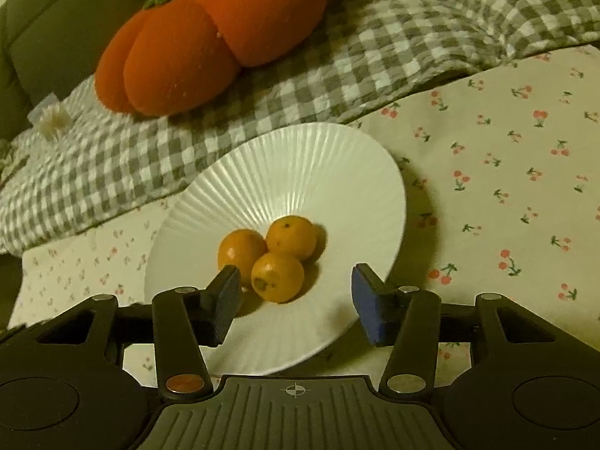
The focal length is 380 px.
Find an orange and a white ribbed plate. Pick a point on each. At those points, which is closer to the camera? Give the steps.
Orange: pixel (277, 274), depth ≈ 23.3 cm
White ribbed plate: pixel (328, 174), depth ≈ 29.0 cm
Depths: 23.3 < 29.0
Closer to the camera: orange
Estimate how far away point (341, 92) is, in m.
0.341
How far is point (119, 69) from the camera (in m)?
0.376
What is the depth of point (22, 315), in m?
0.404
